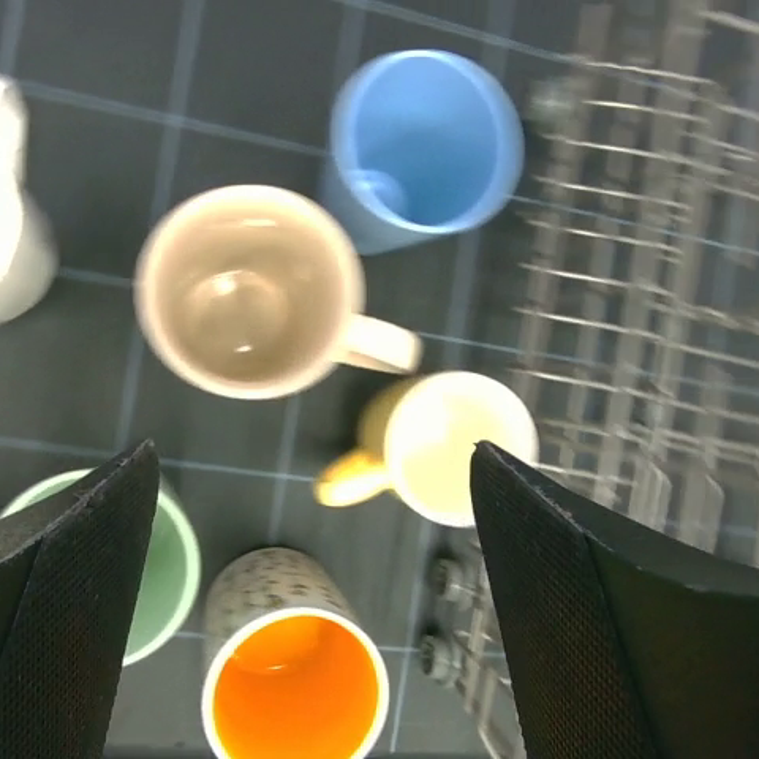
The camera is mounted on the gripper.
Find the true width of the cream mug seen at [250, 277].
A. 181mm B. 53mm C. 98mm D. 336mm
C.

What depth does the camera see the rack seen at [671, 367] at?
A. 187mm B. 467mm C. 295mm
B.

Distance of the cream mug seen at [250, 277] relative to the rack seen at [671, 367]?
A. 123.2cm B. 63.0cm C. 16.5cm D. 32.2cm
D.

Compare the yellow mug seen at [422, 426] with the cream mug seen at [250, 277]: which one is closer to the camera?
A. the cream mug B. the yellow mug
B.

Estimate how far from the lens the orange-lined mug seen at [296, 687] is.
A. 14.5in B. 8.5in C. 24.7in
A.

